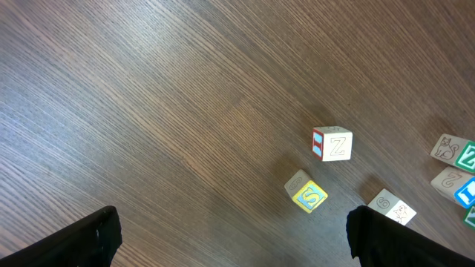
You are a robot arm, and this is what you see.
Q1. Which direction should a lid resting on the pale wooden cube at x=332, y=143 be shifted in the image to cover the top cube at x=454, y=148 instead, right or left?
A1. right

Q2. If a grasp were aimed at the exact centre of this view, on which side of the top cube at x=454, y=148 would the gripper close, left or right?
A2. left

